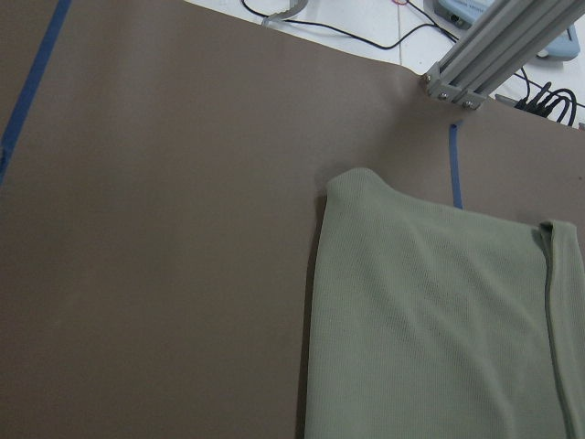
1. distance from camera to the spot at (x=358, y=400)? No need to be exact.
32 centimeters.
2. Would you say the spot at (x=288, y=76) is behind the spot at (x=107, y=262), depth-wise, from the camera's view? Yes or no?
Yes.
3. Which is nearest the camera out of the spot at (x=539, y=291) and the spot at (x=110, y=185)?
The spot at (x=110, y=185).
